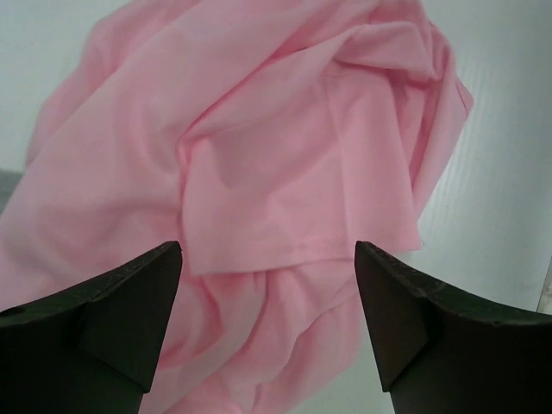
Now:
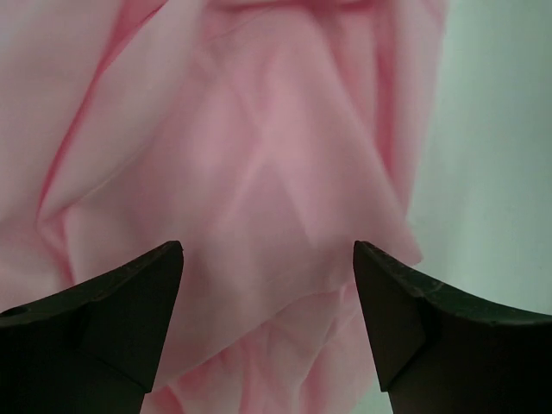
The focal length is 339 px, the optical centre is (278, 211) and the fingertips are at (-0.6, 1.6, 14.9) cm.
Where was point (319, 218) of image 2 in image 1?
[357, 201]
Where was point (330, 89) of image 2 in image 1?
[390, 127]
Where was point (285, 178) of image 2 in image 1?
[344, 170]
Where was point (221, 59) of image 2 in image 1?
[326, 90]
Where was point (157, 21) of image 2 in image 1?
[304, 52]
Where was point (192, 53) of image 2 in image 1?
[314, 78]
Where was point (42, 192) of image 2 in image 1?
[193, 122]
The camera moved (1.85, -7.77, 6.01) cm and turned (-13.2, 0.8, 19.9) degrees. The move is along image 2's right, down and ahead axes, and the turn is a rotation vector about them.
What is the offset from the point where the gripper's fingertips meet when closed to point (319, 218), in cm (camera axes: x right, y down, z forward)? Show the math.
Same point in image 1: (357, 201)
Lens distortion: small
Corrected for the turn = (357, 201) rotated by (13.2, -0.8, -19.9) degrees = (333, 96)
Disparity in y = 96 − 218 = -122 px
Pixels from centre = 96 − 211 = -115 px
Depth = (focal length × move down − pixels from centre × move ahead) ÷ disparity = (339 × (-7.77) − (-115) × 6.01) ÷ (-122) = (-2634.03 − (-691.15)) ÷ (-122) = -1942.88 ÷ (-122) = 15.9 cm
Right of the camera = (x − centre x) × depth ÷ focal length = (319 − 278) × 15.9 ÷ 339 = 1.9 cm
Down from the camera = (y − centre y) × depth ÷ focal length = (218 − 211) × 15.9 ÷ 339 = 0.3 cm
From the fingertips = (right, down, depth) − fingertips = (1.9, 0.3, 15.9) − (-0.6, 1.6, 14.9) = (2.5, -1.3, 1.0) cm
Between the fingers? no
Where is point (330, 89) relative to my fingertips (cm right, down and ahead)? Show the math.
Same point in image 1: (390, 127)
Lens distortion: small
Corrected for the turn = (390, 127) rotated by (13.2, -0.8, -19.9) degrees = (343, 2)
Disparity in y = 2 − 89 = -87 px
Pixels from centre = 2 − 211 = -209 px
Depth = (focal length × move down − pixels from centre × move ahead) ÷ disparity = (339 × (-7.77) − (-209) × 6.01) ÷ (-87) = (-2634.03 − (-1256.09)) ÷ (-87) = -1377.94 ÷ (-87) = 15.8 cm
Right of the camera = (x − centre x) × depth ÷ focal length = (330 − 278) × 15.8 ÷ 339 = 2.4 cm
Down from the camera = (y − centre y) × depth ÷ focal length = (89 − 211) × 15.8 ÷ 339 = -5.7 cm
From the fingertips = (right, down, depth) − fingertips = (2.4, -5.7, 15.8) − (-0.6, 1.6, 14.9) = (3.0, -7.3, 0.9) cm
Between the fingers? no
